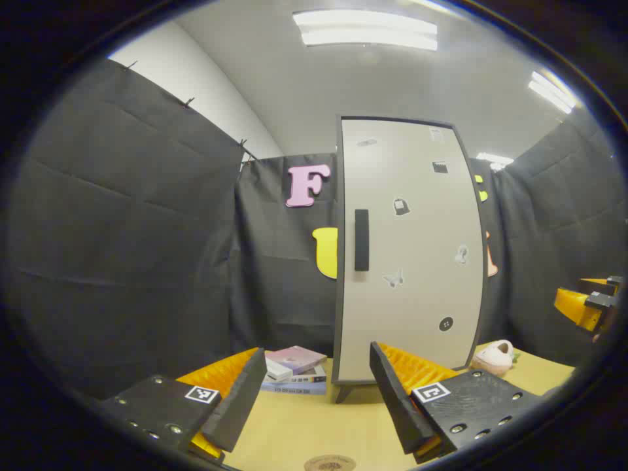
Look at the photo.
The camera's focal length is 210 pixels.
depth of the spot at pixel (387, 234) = 48 cm.
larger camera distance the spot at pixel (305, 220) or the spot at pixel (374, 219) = The spot at pixel (305, 220).
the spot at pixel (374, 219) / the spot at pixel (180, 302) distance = 92 cm.
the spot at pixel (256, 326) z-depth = 104 cm.
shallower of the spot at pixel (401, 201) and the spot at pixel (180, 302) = The spot at pixel (401, 201).
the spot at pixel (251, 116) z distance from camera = 221 cm.
